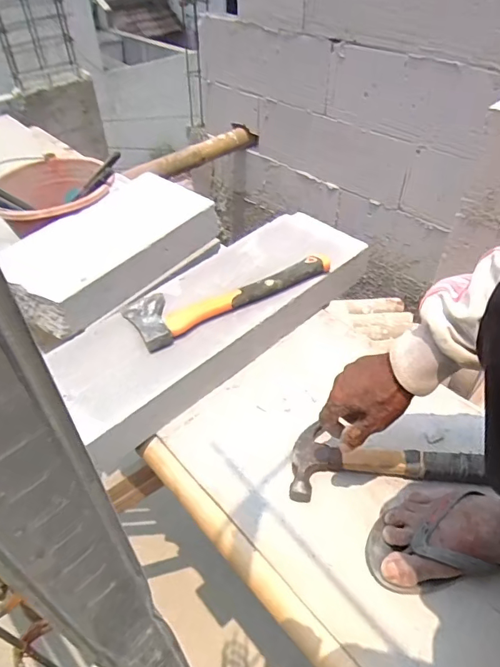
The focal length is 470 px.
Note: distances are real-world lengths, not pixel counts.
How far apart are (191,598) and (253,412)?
71.63 inches

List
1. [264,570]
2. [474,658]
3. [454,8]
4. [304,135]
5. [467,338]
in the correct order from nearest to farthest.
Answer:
[467,338]
[474,658]
[264,570]
[454,8]
[304,135]

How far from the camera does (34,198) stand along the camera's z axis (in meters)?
1.04

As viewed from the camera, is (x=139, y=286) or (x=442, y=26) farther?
(x=442, y=26)

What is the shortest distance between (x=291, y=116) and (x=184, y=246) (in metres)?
0.87

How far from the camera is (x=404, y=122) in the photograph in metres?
1.26

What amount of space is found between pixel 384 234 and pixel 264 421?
3.199ft

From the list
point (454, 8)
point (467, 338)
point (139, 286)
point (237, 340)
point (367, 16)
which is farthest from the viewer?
point (367, 16)

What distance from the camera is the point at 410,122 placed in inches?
49.24

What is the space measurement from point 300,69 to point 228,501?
1.29 meters

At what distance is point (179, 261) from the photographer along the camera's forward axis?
0.87 m

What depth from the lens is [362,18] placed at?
1194mm

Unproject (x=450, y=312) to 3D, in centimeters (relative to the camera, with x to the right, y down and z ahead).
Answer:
(18.6, -1.9, 43.2)

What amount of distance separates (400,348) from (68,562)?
39.3cm

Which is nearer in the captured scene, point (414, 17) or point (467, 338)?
point (467, 338)

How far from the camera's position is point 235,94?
1.67 m

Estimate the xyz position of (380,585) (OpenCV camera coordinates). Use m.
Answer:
(0.152, 0.293, 0.542)

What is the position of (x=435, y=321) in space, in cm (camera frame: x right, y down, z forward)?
(17.2, -1.1, 43.4)

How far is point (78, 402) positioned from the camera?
665 millimetres

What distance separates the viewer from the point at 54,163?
3.375ft

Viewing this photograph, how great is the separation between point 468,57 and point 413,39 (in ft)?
0.47

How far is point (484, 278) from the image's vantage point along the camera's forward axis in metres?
0.42

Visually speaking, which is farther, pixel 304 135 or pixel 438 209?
pixel 304 135
